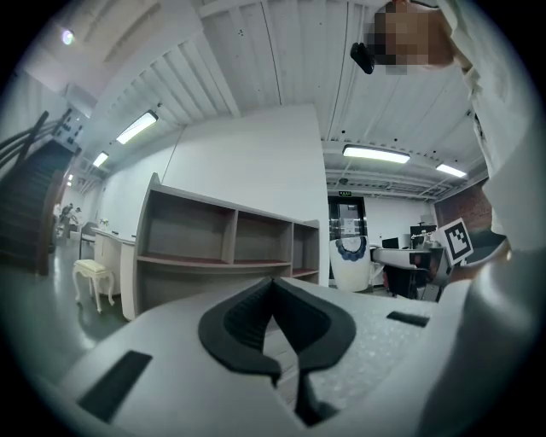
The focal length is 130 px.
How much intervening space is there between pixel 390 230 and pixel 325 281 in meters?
3.883

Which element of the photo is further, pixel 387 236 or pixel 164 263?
pixel 387 236

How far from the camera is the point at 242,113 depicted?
1.437m

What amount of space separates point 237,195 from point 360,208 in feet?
12.562

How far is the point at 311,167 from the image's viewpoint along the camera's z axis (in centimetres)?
108.7

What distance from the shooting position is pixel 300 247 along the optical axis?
2.868 feet

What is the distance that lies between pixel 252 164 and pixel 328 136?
5.226ft

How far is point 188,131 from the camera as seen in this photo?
5.115 ft

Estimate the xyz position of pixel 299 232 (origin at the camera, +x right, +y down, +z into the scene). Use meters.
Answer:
(0.187, 0.098, 0.879)

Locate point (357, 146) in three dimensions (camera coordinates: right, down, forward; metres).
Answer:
(1.206, -1.025, 1.494)

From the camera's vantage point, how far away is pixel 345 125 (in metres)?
1.602

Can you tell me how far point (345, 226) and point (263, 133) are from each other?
3334mm

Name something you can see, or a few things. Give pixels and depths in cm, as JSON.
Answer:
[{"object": "shelf", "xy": [222, 247], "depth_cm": 54.7}, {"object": "cup", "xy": [350, 263], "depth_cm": 19.0}]

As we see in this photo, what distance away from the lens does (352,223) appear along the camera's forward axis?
3452 mm

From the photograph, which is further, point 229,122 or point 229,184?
point 229,122

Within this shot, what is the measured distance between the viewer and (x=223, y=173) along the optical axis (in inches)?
48.45

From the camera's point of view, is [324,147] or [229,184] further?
[324,147]

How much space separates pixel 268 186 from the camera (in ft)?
3.647
